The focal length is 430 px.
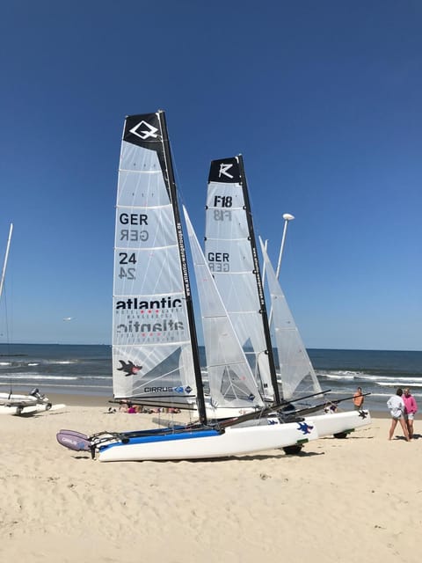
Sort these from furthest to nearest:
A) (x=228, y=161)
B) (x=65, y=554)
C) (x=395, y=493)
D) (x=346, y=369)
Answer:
(x=346, y=369) → (x=228, y=161) → (x=395, y=493) → (x=65, y=554)

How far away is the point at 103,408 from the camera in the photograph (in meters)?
19.8

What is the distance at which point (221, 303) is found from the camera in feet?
32.1

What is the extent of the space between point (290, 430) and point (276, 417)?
822mm

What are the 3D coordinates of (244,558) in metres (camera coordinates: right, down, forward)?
(0.34, 2.78, 4.32)

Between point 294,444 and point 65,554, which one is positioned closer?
point 65,554

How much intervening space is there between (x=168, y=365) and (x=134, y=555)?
478cm

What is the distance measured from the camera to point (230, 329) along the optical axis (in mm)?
9625

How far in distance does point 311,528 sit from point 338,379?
36.0 metres

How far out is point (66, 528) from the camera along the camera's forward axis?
15.4 ft

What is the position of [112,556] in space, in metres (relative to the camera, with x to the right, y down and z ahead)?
(-0.95, 2.65, 4.14)

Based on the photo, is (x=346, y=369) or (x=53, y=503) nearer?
(x=53, y=503)

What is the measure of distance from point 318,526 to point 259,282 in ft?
26.2

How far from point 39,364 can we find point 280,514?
56030mm

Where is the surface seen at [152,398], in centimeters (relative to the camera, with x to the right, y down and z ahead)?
(-118, 236, 867)

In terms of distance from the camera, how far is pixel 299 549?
4559mm

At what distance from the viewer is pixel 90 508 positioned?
17.3ft

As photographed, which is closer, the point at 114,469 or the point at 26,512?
the point at 26,512

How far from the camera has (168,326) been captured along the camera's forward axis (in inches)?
353

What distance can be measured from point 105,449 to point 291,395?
5.73m

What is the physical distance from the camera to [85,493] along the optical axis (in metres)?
5.75

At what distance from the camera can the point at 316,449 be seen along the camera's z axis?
9977 mm

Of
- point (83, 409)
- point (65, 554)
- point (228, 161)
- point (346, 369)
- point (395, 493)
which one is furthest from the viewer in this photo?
point (346, 369)
